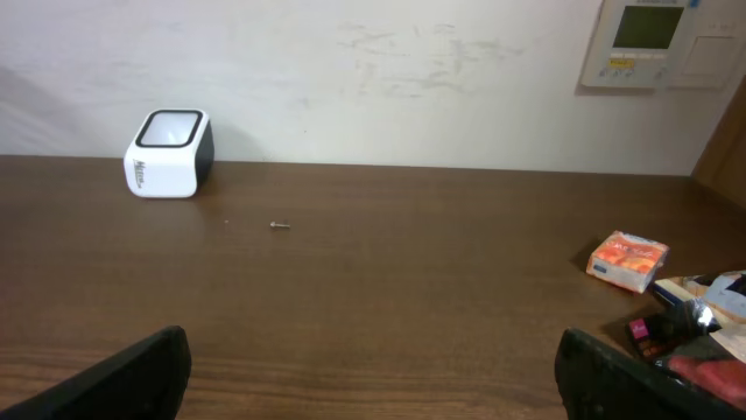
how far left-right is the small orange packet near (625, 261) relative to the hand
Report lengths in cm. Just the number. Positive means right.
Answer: +25.2
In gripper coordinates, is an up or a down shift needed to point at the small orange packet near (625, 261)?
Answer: down
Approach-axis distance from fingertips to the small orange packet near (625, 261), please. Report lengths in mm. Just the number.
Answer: 247
